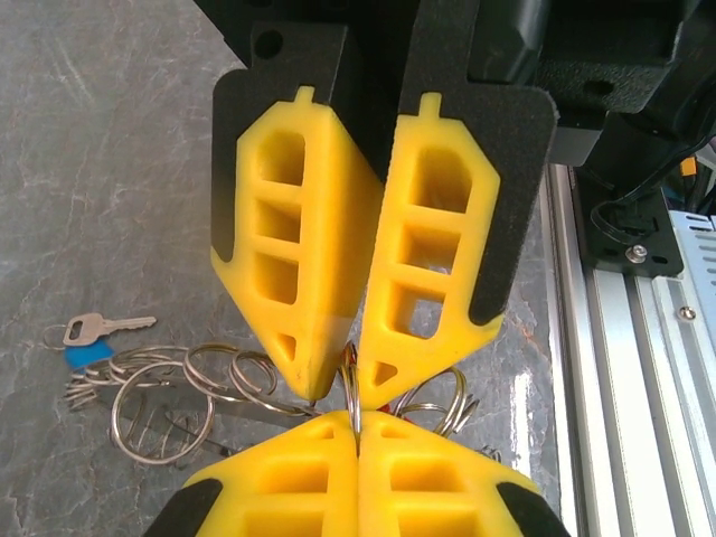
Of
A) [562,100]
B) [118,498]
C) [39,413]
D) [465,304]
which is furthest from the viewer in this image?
[39,413]

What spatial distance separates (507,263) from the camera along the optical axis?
75mm

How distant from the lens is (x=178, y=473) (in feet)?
0.77

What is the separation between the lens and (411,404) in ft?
0.82

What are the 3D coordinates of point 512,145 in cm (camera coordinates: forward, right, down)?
(7.1, 2.6, -2.0)

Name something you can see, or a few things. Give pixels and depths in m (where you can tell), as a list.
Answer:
- keyring (207, 369)
- pale-metal key (101, 327): 0.277 m
- table (112, 168): 0.358 m
- blue plastic tag (87, 355): 0.265 m

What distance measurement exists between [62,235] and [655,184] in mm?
445

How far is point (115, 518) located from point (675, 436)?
12.27 inches

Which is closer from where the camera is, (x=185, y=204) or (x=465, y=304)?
(x=465, y=304)

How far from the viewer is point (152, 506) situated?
0.23m

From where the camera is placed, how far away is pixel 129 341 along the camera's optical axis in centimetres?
27.4

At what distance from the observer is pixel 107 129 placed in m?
0.39

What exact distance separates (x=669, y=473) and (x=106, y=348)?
336 mm

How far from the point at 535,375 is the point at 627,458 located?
6.4 centimetres

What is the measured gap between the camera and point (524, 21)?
2.69 inches

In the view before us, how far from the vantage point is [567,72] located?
9.1cm

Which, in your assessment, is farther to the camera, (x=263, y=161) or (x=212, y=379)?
(x=212, y=379)

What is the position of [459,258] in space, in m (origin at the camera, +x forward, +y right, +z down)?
(0.077, 0.019, -0.002)
